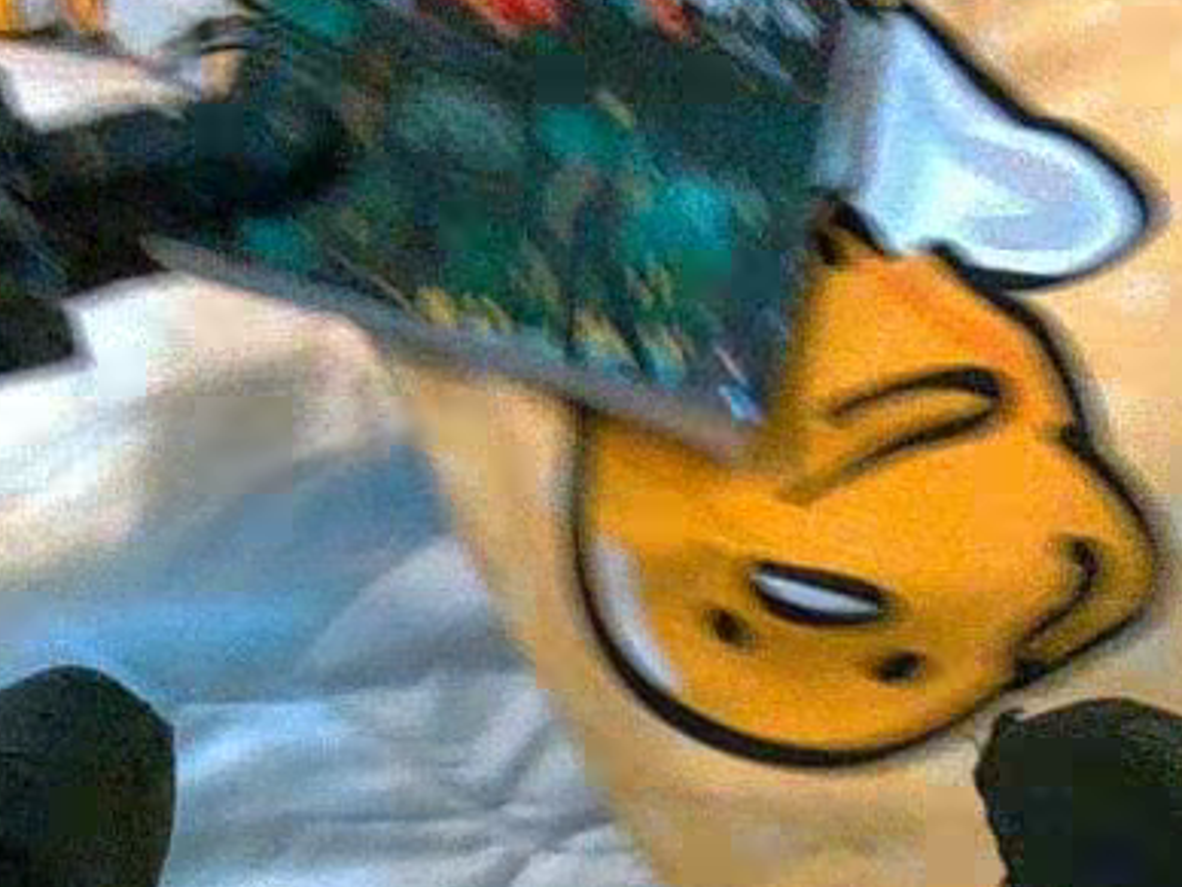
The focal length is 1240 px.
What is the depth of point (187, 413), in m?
0.362
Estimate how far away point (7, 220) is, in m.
0.238
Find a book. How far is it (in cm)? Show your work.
Pixel: (586, 99)
Endpoints: (260, 7), (829, 191)
Size in the image = √((829 − 260)² + (191 − 7)²) = 598 px
Real size ≈ 13.4 cm
Distance from the camera = focal length × real size ÷ size in the image = 1240 × 13.4 ÷ 598 = 27.8 cm
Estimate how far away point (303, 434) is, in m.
0.342
